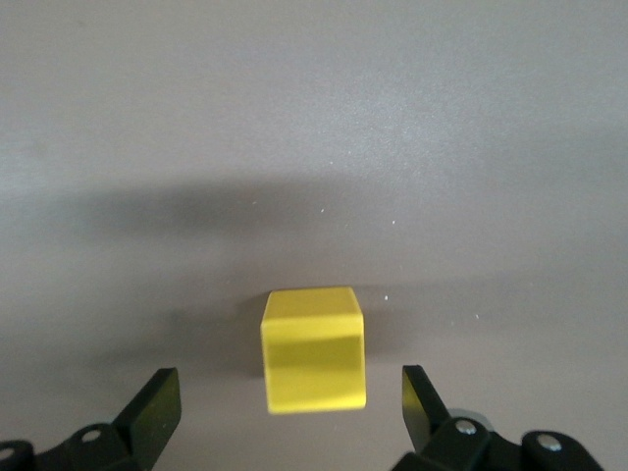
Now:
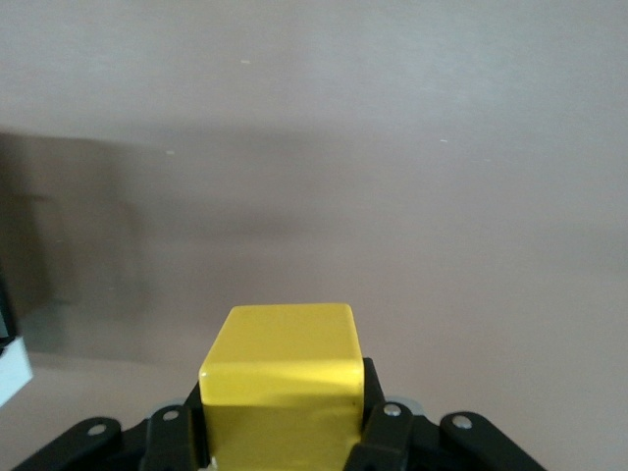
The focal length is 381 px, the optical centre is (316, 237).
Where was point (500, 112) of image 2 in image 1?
[468, 233]
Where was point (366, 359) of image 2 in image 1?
on the gripper
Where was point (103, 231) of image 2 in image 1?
out of view
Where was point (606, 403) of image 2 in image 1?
out of view
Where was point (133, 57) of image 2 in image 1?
out of view
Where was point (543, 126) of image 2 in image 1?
[552, 243]
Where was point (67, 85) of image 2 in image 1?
out of view
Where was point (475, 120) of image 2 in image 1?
[424, 256]
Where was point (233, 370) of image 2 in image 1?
moved
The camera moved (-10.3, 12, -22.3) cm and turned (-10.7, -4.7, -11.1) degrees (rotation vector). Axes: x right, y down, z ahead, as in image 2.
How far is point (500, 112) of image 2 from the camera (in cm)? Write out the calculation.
Same point in image 1: (468, 233)
Lens distortion: small
Without the rotation = (468, 233) rotated by (10.7, 4.7, 11.1) degrees = (512, 194)
Parallax in y = 194 − 112 = 82 px
Pixels from centre = 194 − 237 = -43 px
Depth = (focal length × move down − pixels from centre × move ahead) ÷ parallax = (381 × 12 − (-43) × (-22.3)) ÷ 82 = (4572 − 958.9) ÷ 82 = 3613.1 ÷ 82 = 44.1 cm
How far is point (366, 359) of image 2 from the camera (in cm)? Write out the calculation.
Same point in image 1: it moves with the camera, so can't triangulate
Depth by eye ≈ 15.3 cm
